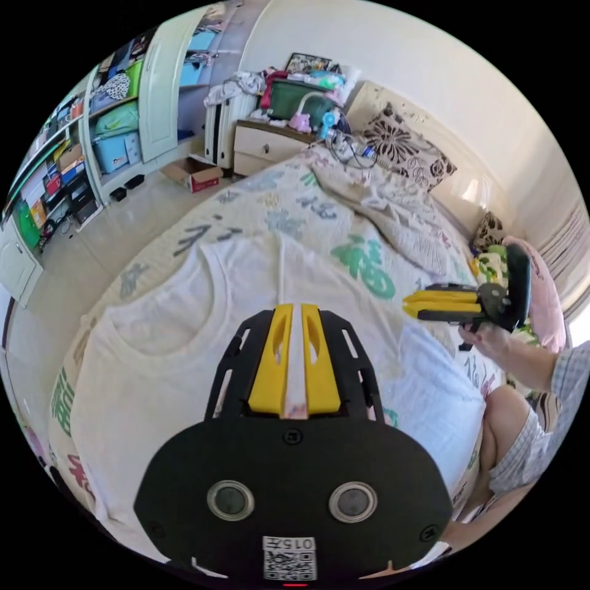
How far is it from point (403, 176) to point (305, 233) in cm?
110.8

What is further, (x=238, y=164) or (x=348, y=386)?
(x=238, y=164)

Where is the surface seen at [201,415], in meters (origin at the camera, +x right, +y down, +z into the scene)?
(-0.137, 0.163, 0.189)

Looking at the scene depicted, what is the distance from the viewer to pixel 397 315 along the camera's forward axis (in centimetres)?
37.9

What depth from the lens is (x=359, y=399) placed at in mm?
61

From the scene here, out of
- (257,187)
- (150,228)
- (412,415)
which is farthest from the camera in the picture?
(150,228)

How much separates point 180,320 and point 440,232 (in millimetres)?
1272

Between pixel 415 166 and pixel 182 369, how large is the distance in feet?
5.183

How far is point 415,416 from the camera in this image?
0.269m

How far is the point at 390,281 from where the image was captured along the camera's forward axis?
1.397 feet

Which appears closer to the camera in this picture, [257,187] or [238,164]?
[257,187]

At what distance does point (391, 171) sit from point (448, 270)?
76.1 centimetres

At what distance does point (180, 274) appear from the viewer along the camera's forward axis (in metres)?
0.277

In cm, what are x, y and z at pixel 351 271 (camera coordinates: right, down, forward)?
(12.4, -6.9, 38.8)

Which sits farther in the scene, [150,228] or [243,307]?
[150,228]

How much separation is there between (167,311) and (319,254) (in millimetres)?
330

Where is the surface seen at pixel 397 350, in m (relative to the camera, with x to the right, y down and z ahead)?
(0.216, 0.107, 0.330)

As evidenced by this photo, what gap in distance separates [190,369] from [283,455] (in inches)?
9.43

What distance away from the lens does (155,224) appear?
923mm

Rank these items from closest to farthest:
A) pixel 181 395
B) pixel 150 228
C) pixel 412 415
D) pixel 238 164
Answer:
pixel 181 395 → pixel 412 415 → pixel 150 228 → pixel 238 164

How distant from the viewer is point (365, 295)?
367 mm

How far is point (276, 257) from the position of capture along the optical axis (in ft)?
1.153

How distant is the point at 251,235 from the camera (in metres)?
0.365
